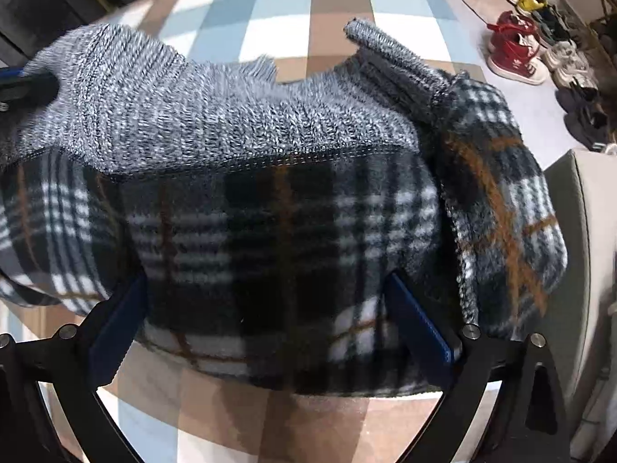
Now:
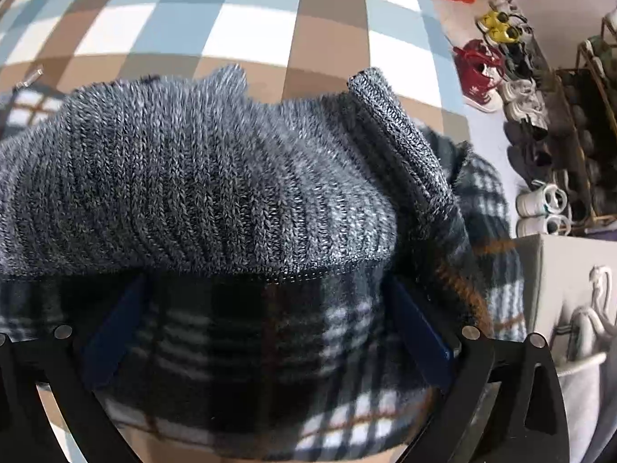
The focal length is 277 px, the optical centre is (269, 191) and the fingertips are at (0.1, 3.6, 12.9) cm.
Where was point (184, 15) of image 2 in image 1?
[220, 36]
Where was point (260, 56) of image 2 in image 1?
[284, 53]
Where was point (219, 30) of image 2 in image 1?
[249, 41]
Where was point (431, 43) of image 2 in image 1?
[434, 10]
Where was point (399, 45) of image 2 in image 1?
[405, 19]
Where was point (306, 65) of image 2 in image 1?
[324, 51]
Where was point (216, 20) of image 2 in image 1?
[245, 34]
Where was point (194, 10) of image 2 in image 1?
[227, 30]
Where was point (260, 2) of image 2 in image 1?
[279, 13]
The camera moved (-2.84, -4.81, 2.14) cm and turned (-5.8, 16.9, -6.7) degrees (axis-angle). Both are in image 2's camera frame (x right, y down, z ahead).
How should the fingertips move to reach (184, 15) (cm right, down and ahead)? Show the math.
Match in image 1: (220, 36)
Lens distortion: too large to triangulate
Estimated depth ≈ 20.0 cm
Right of the camera ≈ -7.5 cm
Down from the camera ≈ -15.5 cm
From the fingertips = (right, down, depth) - fingertips = (-7.5, -15.5, 20.0) - (0.1, 3.6, 12.9) = (-7.6, -19.1, 7.1) cm
Would closing now pinch that exact spot? no
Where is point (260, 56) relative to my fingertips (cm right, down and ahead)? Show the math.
Match in image 1: (284, 53)
Lens distortion: too large to triangulate
Estimated depth ≈ 19.1 cm
Right of the camera ≈ -0.7 cm
Down from the camera ≈ -10.2 cm
From the fingertips = (right, down, depth) - fingertips = (-0.7, -10.2, 19.1) - (0.1, 3.6, 12.9) = (-0.8, -13.8, 6.2) cm
Would closing now pinch that exact spot? no
